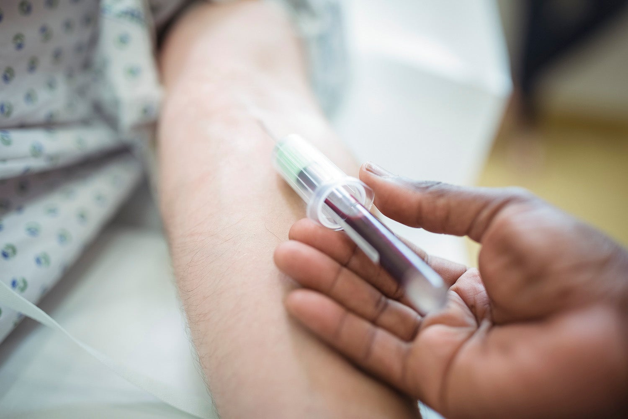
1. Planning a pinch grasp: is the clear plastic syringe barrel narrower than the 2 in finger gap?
yes
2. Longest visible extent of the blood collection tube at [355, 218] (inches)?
3.5
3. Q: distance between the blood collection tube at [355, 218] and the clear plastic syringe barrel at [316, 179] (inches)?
1.0
